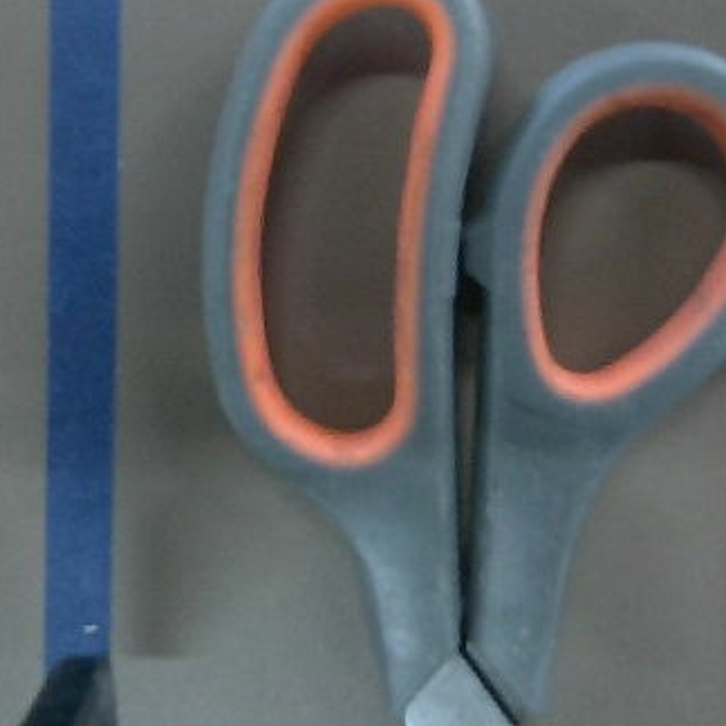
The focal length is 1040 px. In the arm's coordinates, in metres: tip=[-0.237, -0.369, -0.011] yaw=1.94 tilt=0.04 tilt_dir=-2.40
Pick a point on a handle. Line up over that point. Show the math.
Handle: at (384, 478)
Where the gripper would land: (424, 676)
Gap right in the picture ~ -0.006 m
Gap up in the picture ~ 0.035 m
Picture right, in the arm's axes = (cos(yaw), sin(yaw)) = (cos(1.94), sin(1.94)) = (-0.361, 0.933)
Picture up, in the arm's axes = (-sin(yaw), cos(yaw)) = (-0.933, -0.361)
Move = gap right * picture right + gap up * picture up = -0.006 * (-0.361, 0.933) + 0.035 * (-0.933, -0.361) = (-0.030, -0.018) m
Goal = tip + move = (-0.237, -0.369) + (-0.030, -0.018) = (-0.267, -0.387) m
Distance to move = sqrt((-0.030)**2 + (-0.018)**2) = 0.035 m
Lined up before the move (within 0.02 m)? 0.035 >= 0.02, so no
